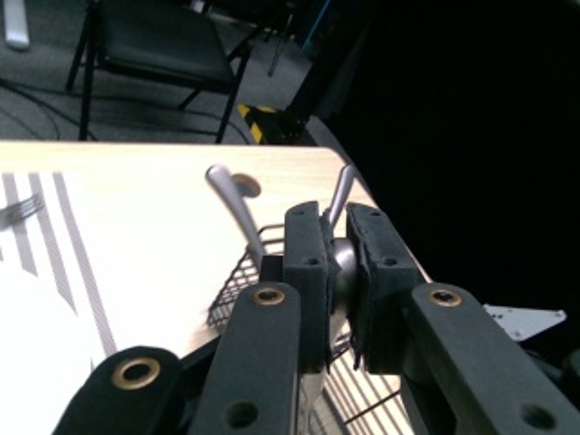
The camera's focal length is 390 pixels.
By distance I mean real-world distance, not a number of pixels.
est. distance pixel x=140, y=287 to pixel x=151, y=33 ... 1004 mm
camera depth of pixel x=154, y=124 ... 1558 mm
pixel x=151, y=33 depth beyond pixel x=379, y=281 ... 1081 mm
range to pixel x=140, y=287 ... 406 mm
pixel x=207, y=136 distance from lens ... 1648 mm
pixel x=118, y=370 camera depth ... 57 mm
